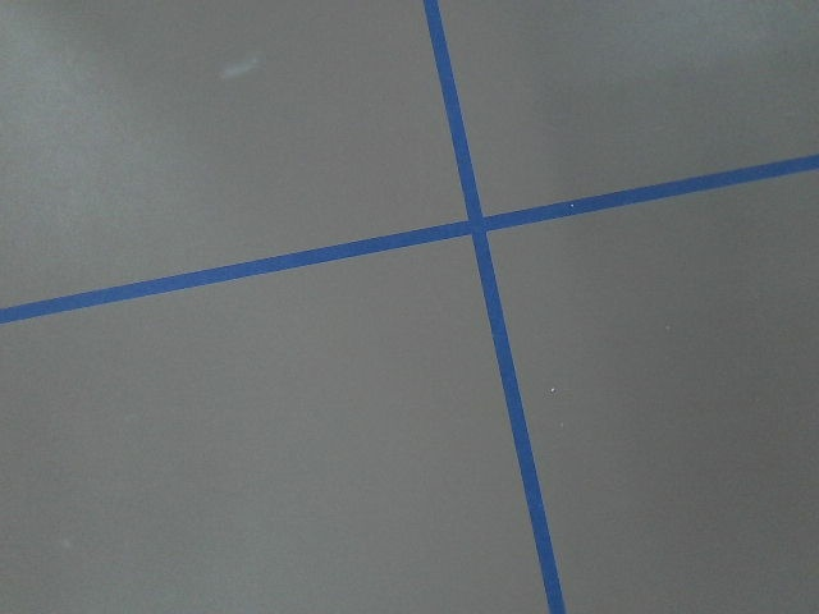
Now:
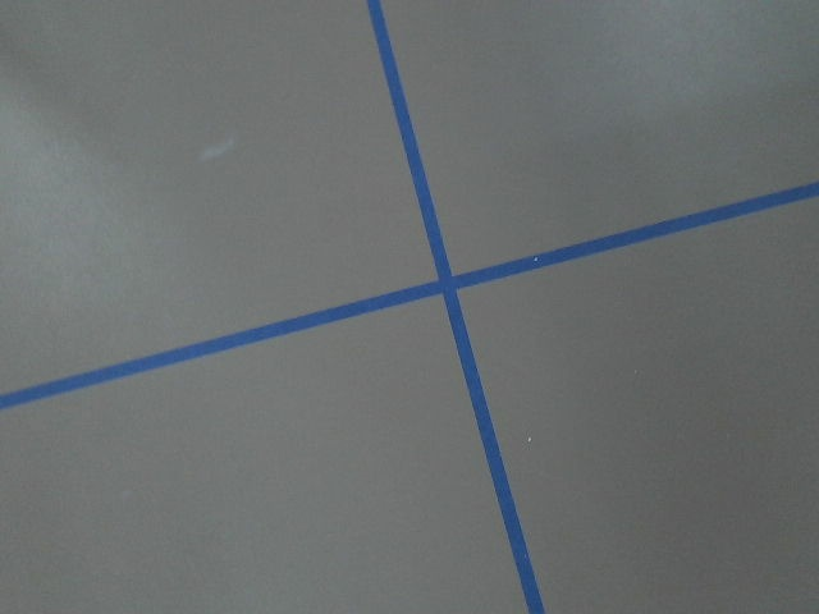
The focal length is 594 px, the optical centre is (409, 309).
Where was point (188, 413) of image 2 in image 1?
[198, 342]
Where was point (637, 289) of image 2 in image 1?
[674, 243]
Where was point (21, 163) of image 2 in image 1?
[29, 67]
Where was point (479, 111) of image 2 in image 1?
[521, 45]
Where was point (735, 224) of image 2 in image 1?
[780, 182]
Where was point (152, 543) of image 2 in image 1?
[155, 473]
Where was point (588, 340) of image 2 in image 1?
[619, 292]
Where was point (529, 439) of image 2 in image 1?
[551, 390]
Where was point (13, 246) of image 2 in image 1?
[18, 155]
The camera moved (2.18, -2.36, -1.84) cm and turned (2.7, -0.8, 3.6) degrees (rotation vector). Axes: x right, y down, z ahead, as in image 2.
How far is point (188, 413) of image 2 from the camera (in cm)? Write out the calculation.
In image 1: (198, 342)
Lens distortion: small
Without the rotation = (198, 342) rotated by (-2.7, 0.8, -3.6) degrees = (210, 383)
Parallax in y = 383 - 413 = -30 px
Pixels from centre = 383 - 309 = 74 px
Depth = (focal length × move down - pixels from centre × move ahead) / parallax = (594 × (-2.36) - 74 × (-1.84)) / (-30) = (-1401.84 - (-136.16)) / (-30) = -1265.68 / (-30) = 42.2 cm
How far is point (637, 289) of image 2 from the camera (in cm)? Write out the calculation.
In image 1: (674, 243)
Lens distortion: small
Without the rotation = (674, 243) rotated by (-2.7, 0.8, -3.6) degrees = (679, 254)
Parallax in x = 679 - 637 = 42 px
Pixels from centre = 679 - 409 = 270 px
Depth = (focal length × move right - pixels from centre × move ahead) / parallax = (594 × 2.18 - 270 × (-1.84)) / 42 = (1294.92 - (-496.8)) / 42 = 1791.72 / 42 = 42.7 cm
